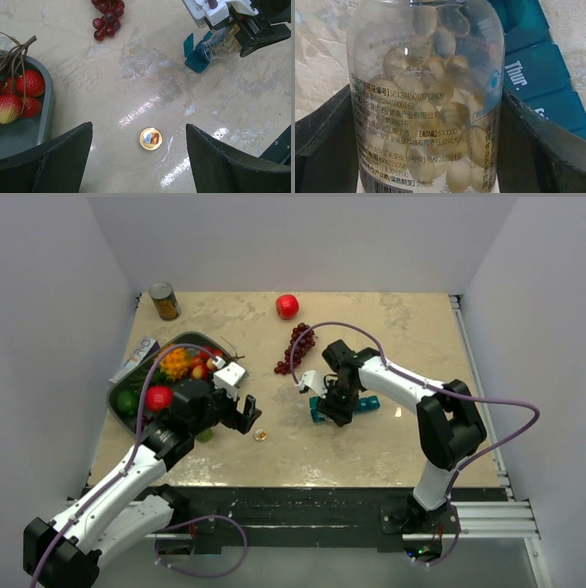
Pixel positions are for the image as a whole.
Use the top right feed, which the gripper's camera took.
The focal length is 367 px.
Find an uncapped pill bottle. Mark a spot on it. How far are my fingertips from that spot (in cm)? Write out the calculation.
Where the fingertips would meet: pixel (429, 91), depth ≈ 14.9 cm
Uncapped pill bottle: pixel (423, 97), depth ≈ 10.2 cm
Forward = object depth - fingertip depth = 10.2 - 14.9 = -4.7 cm
Right of the fingertips ≈ -0.1 cm
Down from the fingertips ≈ -0.4 cm
Straight-line distance = √(forward² + right² + down²) = √((-4.7)² + (-0.1)² + (-0.4)²) = 4.7 cm
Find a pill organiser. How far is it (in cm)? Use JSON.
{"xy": [537, 70], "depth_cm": 15.8}
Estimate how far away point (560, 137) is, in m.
0.090
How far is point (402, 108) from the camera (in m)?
0.103
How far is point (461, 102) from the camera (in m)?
0.105
